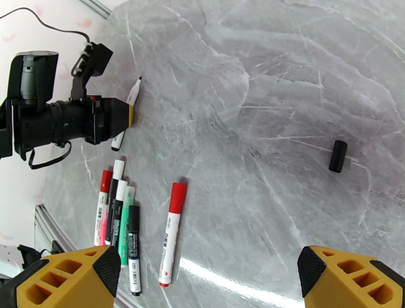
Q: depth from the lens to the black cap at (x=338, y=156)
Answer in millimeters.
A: roughly 186 mm
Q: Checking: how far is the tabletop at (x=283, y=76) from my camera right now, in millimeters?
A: roughly 242 mm
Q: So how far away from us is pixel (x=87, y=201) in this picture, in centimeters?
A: roughly 36.7 cm
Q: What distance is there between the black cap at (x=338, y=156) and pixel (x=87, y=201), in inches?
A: roughly 16.6 in
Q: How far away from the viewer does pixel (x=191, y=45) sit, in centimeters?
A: roughly 32.5 cm
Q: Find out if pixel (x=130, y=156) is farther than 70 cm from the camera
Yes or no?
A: no
